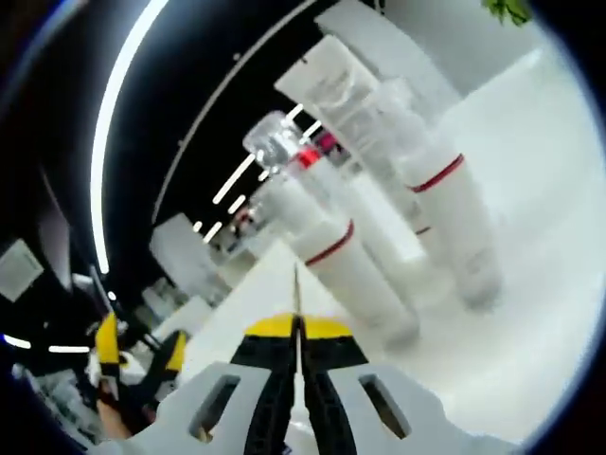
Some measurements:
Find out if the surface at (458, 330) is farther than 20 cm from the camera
no

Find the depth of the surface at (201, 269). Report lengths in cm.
413.6 cm

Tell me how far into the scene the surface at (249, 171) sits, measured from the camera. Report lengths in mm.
5485 mm

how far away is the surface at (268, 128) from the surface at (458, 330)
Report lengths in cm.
17.7 cm

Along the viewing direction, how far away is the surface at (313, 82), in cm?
11.2 cm

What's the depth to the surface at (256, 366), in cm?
6.3 cm

